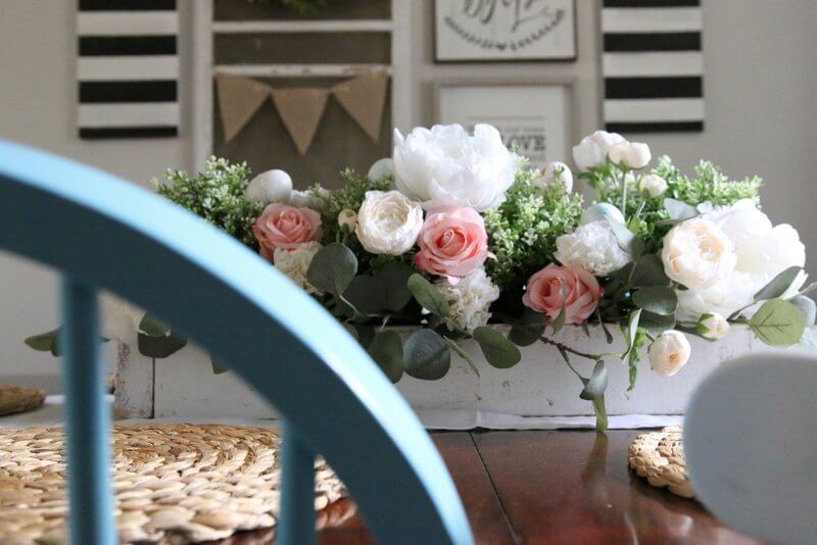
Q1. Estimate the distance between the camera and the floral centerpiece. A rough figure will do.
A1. 1.4 metres.

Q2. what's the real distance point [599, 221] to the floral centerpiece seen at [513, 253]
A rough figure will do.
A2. 0.1 metres.

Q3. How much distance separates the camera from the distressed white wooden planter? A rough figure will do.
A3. 1.4 metres.

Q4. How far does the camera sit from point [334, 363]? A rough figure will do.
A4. 0.7 metres.

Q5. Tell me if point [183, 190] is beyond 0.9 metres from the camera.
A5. Yes.

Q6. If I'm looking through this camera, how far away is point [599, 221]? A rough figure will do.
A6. 1.4 metres.

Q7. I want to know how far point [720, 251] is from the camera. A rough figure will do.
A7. 1.3 metres.

